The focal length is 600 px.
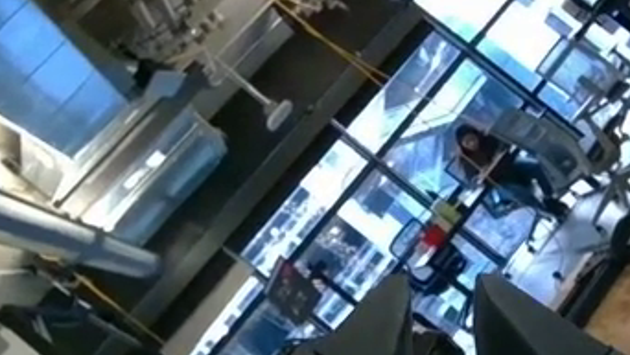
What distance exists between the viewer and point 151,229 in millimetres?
4451

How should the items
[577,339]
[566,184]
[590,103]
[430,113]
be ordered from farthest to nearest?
[430,113] > [590,103] > [566,184] > [577,339]

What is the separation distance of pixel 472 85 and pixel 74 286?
301.7cm

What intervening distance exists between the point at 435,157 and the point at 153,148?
6.148 ft

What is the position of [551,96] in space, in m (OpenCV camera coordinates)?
(1.655, -0.571, 4.054)

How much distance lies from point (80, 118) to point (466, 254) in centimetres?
247.1

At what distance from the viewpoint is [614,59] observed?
3904mm

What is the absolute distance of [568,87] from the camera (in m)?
4.022

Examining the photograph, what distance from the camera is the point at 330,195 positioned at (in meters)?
4.312

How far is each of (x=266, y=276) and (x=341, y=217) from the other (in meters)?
0.672

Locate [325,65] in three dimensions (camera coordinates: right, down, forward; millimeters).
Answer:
(88, -816, 4462)

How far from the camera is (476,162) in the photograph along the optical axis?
3.965m

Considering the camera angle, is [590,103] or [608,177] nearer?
[608,177]

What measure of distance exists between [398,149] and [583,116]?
1.272 meters

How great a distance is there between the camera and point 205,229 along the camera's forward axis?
4.419 m

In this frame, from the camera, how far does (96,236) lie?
3583 millimetres

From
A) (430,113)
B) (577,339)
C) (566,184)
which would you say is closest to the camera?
(577,339)

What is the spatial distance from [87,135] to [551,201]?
285.8cm

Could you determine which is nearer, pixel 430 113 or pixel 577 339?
pixel 577 339

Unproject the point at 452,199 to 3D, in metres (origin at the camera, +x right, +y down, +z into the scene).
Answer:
(0.956, 0.152, 4.096)

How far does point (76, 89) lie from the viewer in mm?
2993

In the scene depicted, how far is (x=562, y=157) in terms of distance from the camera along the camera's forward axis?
137.15 inches

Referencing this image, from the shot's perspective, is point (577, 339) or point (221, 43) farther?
point (221, 43)
